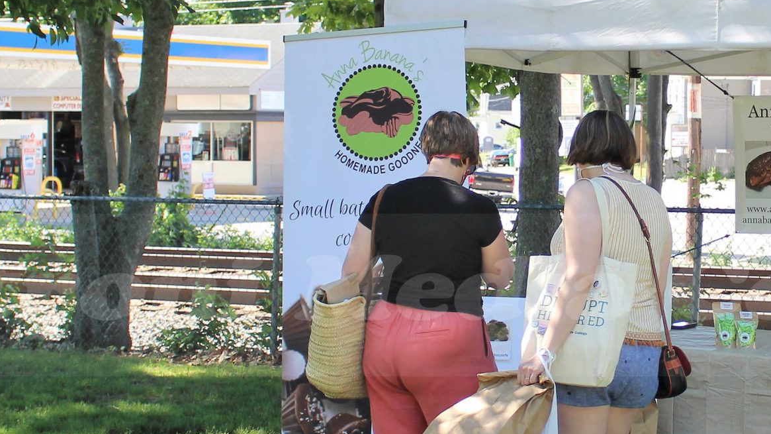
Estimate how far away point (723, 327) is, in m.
6.219
